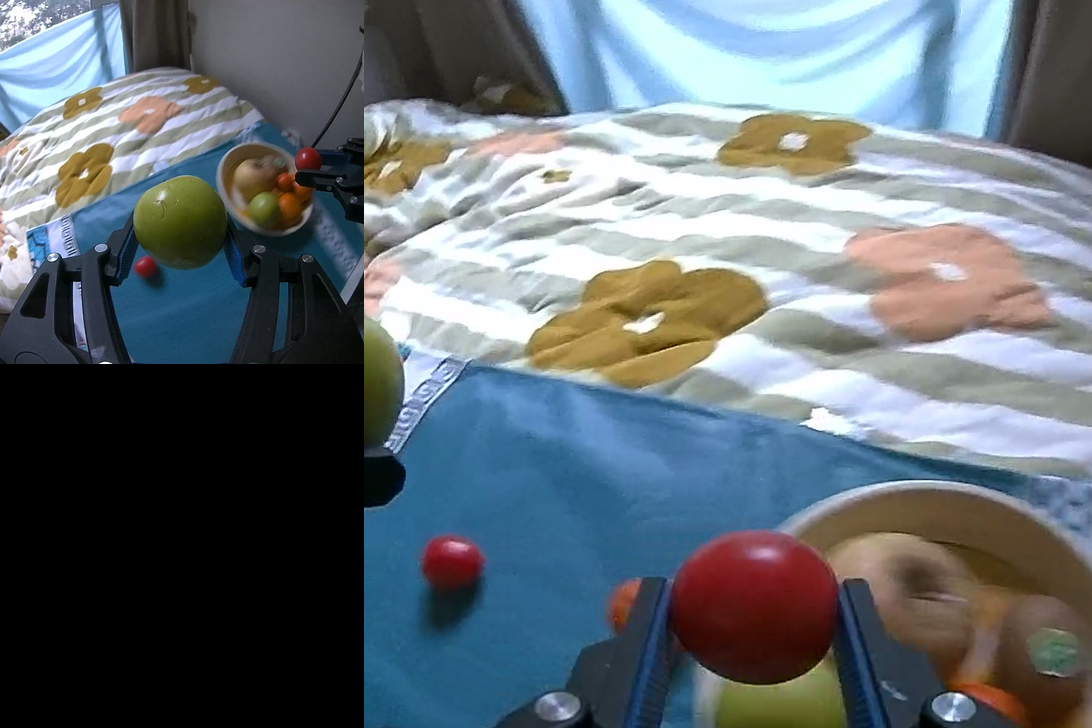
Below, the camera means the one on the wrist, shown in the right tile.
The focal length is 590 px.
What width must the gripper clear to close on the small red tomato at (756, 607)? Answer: 32 mm
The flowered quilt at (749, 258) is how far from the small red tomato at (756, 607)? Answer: 718 mm
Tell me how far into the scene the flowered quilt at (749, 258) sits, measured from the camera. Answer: 761 mm
